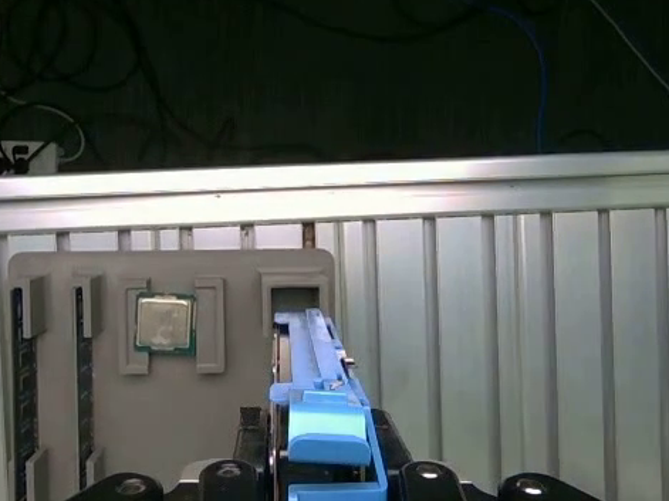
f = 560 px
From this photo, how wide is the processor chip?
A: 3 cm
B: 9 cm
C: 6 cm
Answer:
A
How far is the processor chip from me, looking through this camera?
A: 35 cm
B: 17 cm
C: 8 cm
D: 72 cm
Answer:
A
